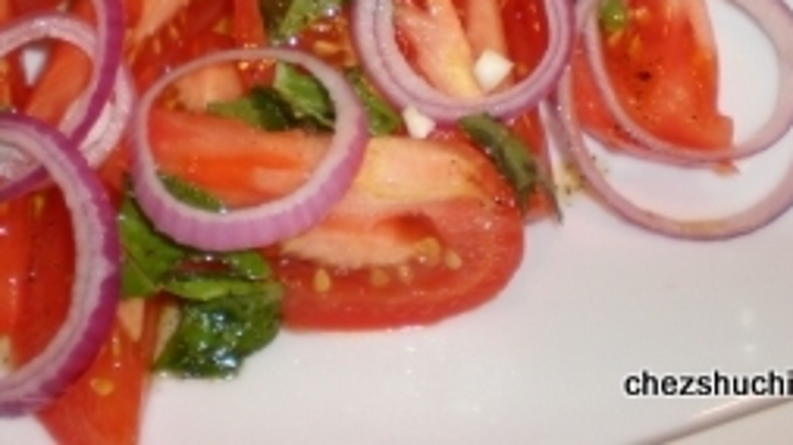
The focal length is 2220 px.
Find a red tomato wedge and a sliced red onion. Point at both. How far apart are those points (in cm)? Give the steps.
Red tomato wedge: at (374, 230), depth ~ 37.4 cm
Sliced red onion: at (766, 136), depth ~ 39.2 cm
Offset across the image ~ 7.2 cm
Depth offset = 39.2 - 37.4 = 1.8 cm
Straight-line distance = sqrt(offset across the image**2 + depth offset**2) = sqrt(7.2**2 + 1.8**2) = 7.4 cm
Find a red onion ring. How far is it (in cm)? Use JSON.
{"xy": [86, 277], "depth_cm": 35.7}
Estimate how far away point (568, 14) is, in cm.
39.4
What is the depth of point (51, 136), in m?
0.366
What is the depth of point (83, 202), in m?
0.362
